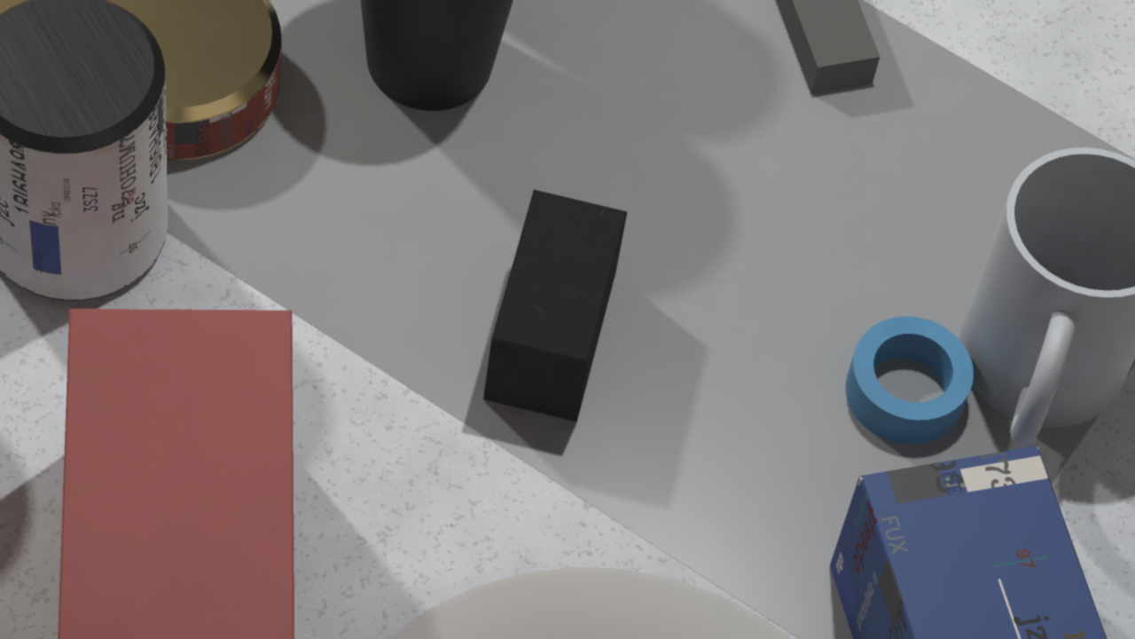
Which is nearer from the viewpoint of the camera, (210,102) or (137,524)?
(137,524)

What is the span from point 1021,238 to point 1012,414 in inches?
2.78

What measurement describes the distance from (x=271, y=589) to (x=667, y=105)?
1.123 ft

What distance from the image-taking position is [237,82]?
1.34 m

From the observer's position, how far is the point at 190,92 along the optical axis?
1.34m

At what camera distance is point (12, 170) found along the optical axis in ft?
4.09

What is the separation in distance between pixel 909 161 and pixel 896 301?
71 millimetres

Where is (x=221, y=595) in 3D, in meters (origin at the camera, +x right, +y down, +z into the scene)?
(-0.119, 0.095, 1.144)

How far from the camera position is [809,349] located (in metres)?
1.34

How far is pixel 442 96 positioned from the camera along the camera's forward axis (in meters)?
1.38

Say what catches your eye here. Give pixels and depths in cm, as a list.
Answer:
- can (80, 148): 122.9 cm

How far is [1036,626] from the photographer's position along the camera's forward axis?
47.20 inches

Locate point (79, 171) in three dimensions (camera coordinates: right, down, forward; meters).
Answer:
(-0.183, -0.055, 1.240)

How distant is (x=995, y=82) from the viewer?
1.42 meters

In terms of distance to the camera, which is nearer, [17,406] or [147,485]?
[147,485]

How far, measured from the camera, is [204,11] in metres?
1.36

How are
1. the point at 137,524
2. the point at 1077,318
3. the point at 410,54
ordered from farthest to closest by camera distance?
the point at 410,54 → the point at 1077,318 → the point at 137,524

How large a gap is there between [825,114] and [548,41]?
0.12m
